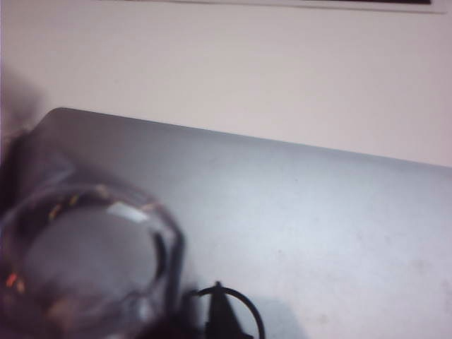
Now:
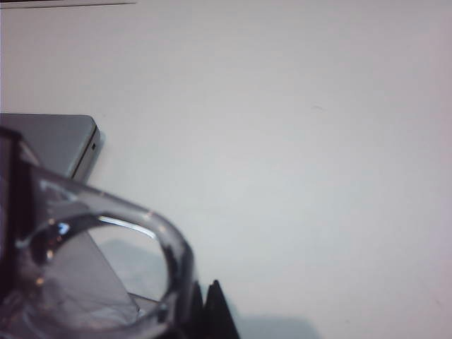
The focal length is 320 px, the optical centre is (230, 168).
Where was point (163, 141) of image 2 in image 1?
out of view
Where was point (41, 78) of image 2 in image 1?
[375, 101]
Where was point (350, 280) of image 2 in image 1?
out of view
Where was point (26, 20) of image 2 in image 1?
[299, 20]
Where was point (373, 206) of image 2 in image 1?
out of view
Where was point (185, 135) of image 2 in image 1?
out of view
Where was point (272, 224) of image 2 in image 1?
out of view
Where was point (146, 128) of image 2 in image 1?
out of view
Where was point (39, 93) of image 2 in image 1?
[388, 124]
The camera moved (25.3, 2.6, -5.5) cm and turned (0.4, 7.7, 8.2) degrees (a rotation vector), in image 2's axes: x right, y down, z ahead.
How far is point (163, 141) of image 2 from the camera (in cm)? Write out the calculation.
Same point in image 1: out of view, so can't triangulate
Depth ≈ 25.1 cm
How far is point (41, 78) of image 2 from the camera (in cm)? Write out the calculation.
Same point in image 1: (375, 101)
Lens distortion: small
Corrected for the turn = (375, 101) rotated by (-0.4, -7.7, -8.2) degrees = (316, 90)
Shift in x = 316 - 41 = 275 px
Pixels from centre = 316 - 230 = 86 px
Depth = (focal length × move right - pixels from centre × move ahead) / shift = (320 × 25.3 - 86 × (-5.5)) / 275 = (8096 - (-473)) / 275 = 8569 / 275 = 31.2 cm
